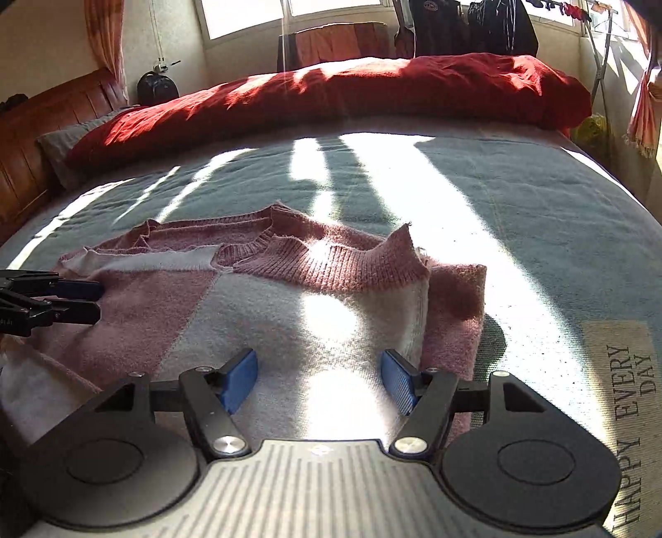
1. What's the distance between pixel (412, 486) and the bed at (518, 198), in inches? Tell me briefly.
Approximately 13.3 inches.
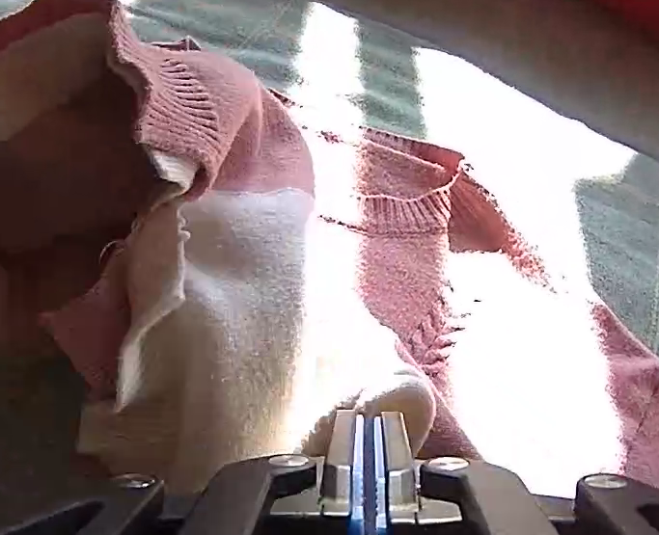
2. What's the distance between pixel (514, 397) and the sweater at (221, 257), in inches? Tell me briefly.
Approximately 6.7 inches.
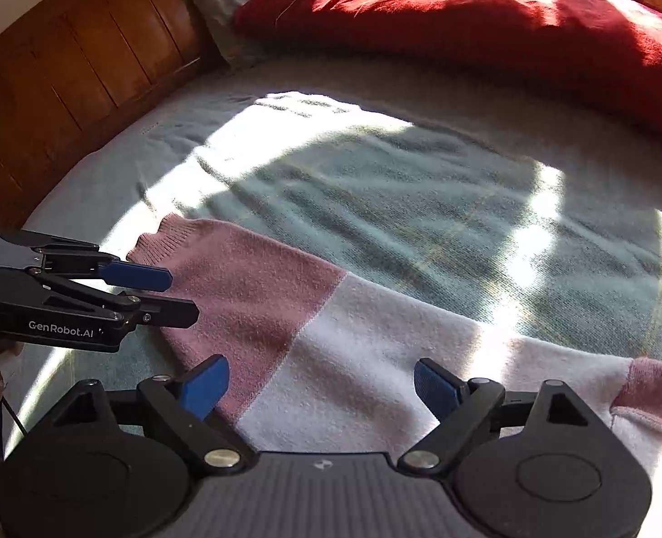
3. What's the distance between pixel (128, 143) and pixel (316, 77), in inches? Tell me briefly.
Approximately 17.7 inches.
